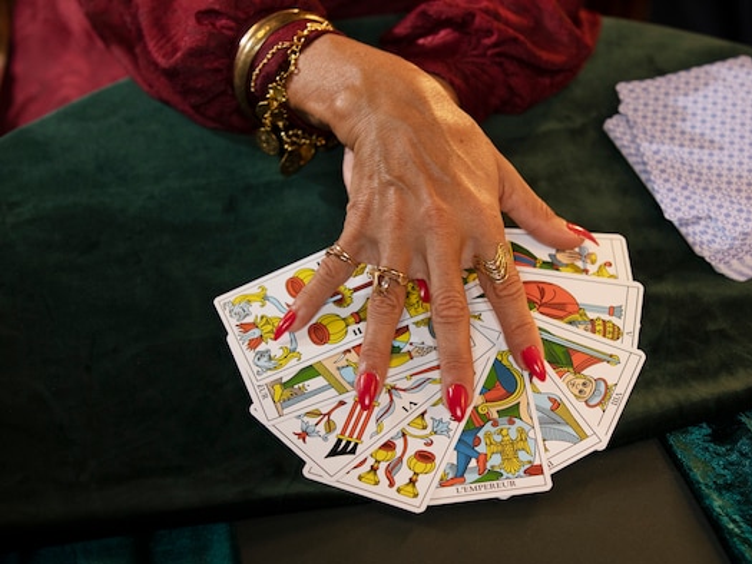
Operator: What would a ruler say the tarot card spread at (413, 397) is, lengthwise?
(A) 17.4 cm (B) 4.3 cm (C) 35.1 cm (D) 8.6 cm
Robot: (A)
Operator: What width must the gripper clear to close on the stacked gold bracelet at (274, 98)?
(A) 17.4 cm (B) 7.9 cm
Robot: (B)
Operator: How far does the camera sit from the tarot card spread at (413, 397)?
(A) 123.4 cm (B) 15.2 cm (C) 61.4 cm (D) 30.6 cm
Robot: (C)
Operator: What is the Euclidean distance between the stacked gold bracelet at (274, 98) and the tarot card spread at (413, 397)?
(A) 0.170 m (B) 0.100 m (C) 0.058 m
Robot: (A)
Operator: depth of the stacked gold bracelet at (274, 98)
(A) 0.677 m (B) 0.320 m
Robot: (A)
